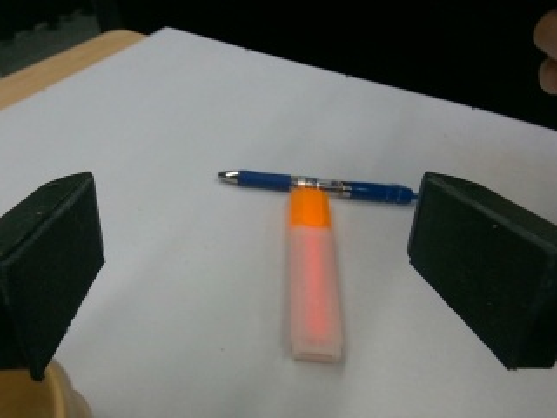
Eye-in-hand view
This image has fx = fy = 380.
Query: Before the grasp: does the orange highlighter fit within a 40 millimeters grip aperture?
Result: Yes.
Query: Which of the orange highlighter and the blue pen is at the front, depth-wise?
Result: orange highlighter
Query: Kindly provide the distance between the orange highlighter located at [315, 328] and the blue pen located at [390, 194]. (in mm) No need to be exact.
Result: 122
